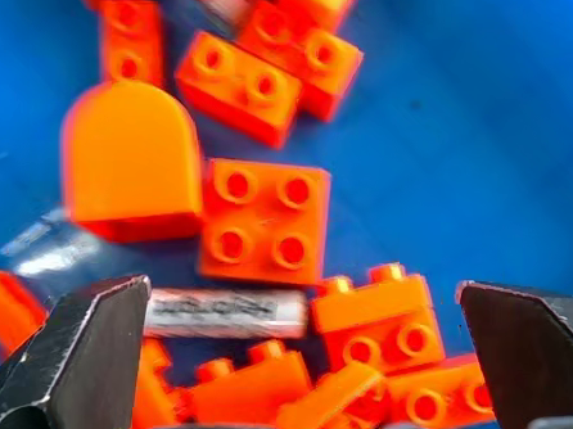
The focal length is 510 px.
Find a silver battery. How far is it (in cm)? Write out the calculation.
Location: (240, 315)
Endpoints: (226, 337), (227, 290)
Apparent size = sqrt((227 - 226)^2 + (337 - 290)^2) = 47 px
True size: about 1.3 cm
Distance from the camera = focal length * true size / apparent size = 510 * 1.3 / 47 = 14.1 cm
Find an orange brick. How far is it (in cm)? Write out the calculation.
Location: (266, 210)
Endpoints: (206, 217), (325, 228)
Apparent size = sqrt((325 - 206)^2 + (228 - 217)^2) = 120 px
True size: about 3.2 cm
Distance from the camera = focal length * true size / apparent size = 510 * 3.2 / 120 = 13.6 cm
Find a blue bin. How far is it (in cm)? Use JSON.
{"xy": [505, 143], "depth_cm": 15.5}
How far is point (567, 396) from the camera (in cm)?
7.1
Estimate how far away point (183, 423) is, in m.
0.136
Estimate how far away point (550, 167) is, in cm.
15.4
